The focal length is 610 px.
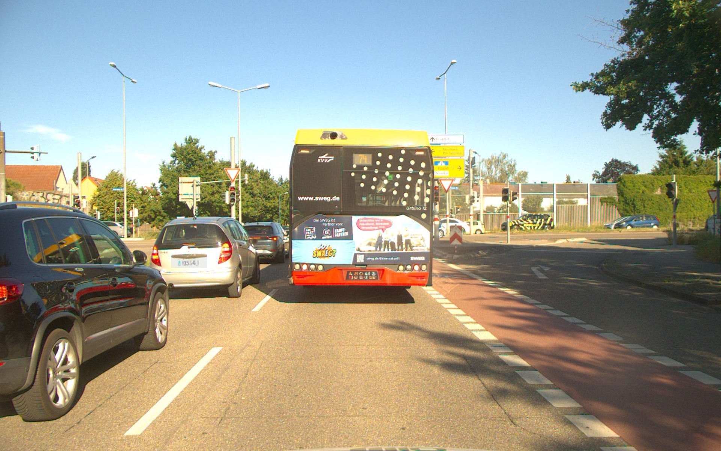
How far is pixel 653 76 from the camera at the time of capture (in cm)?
1420

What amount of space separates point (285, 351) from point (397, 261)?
12.2ft

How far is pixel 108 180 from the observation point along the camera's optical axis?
70.3 metres

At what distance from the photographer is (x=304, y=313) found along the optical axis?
32.8 feet

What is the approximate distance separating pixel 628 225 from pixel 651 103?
4235cm

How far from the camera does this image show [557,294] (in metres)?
12.9

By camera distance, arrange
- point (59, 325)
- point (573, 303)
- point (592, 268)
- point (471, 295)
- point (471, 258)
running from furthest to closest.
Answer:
point (471, 258), point (592, 268), point (471, 295), point (573, 303), point (59, 325)

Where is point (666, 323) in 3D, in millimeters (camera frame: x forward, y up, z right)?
(9500, -1508, 4703)

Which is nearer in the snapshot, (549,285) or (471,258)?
(549,285)

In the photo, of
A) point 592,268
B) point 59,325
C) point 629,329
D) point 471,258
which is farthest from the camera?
point 471,258

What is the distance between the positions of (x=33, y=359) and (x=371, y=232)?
6618 mm

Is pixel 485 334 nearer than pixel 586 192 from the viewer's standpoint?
Yes

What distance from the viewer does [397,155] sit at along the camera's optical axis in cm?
1055

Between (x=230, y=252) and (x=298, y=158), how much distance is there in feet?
8.51

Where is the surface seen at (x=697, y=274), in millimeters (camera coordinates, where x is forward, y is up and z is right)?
(15477, -1277, 8442)

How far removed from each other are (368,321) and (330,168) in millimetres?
2706

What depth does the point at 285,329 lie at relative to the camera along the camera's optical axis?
336 inches

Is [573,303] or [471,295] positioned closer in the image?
[573,303]

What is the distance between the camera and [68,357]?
195 inches

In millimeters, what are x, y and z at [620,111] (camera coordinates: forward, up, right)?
(15886, 2769, 6669)

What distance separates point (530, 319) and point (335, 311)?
3.18 m

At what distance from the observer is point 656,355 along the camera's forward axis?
23.3 feet

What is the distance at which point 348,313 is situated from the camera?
398 inches
